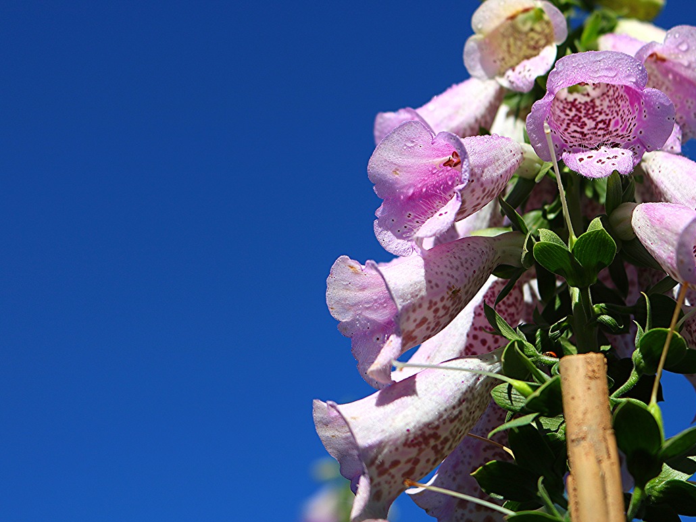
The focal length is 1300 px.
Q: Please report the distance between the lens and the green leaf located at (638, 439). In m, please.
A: approx. 0.284 m
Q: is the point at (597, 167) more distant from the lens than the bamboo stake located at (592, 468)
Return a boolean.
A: true
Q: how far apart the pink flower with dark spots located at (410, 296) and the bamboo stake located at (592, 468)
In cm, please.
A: approx. 8.1 cm
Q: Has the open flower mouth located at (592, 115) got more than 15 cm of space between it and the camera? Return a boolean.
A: true
